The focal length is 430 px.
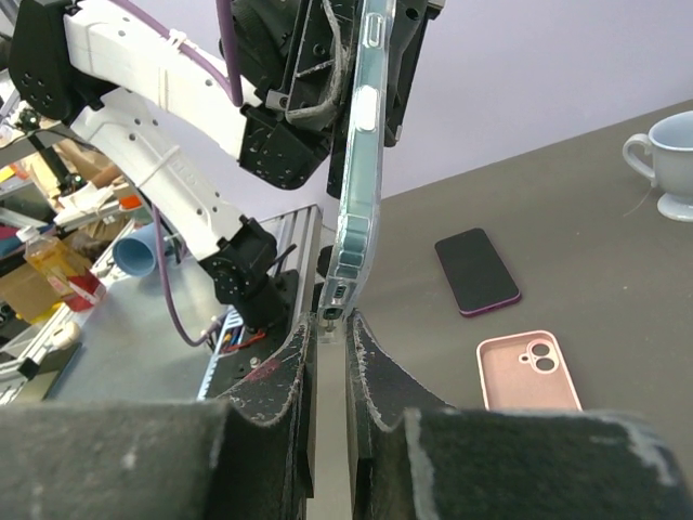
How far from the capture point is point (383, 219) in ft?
2.340

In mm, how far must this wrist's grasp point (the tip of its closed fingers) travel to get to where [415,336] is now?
352

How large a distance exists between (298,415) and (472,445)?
38 mm

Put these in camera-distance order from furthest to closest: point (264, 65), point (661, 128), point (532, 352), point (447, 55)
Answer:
point (447, 55), point (661, 128), point (532, 352), point (264, 65)

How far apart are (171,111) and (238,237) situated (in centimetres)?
16.9

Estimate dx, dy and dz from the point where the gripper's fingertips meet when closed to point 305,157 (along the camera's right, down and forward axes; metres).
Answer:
(-0.029, -0.106, 0.194)

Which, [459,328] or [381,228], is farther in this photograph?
[381,228]

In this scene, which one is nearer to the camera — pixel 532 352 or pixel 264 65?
pixel 264 65

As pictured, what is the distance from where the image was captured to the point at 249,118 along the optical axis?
33.7 centimetres

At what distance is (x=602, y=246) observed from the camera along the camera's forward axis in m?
0.487

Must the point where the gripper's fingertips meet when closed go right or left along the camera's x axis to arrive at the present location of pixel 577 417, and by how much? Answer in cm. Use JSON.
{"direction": "right", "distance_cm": 2.2}

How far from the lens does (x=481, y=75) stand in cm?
68.5

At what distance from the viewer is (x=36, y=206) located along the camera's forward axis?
2516 millimetres

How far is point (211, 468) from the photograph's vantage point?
0.031 m

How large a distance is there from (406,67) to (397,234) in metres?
0.441

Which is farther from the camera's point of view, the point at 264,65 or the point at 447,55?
the point at 447,55

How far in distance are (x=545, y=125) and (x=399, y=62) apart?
65.1 cm

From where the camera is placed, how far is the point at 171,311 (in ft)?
1.580

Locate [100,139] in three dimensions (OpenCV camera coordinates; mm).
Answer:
(-248, -125, 424)

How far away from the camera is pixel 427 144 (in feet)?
2.464

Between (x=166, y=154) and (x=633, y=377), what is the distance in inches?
19.37

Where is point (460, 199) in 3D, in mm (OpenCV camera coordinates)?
(181, -101, 671)

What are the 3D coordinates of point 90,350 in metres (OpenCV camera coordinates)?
(-0.434, 0.147, 0.712)

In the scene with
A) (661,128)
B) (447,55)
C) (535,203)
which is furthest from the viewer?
(447,55)

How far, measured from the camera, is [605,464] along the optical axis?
32mm

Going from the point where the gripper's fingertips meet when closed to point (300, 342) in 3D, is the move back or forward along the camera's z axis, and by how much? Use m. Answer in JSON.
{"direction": "back", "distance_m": 0.040}

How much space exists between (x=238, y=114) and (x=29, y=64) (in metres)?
0.204
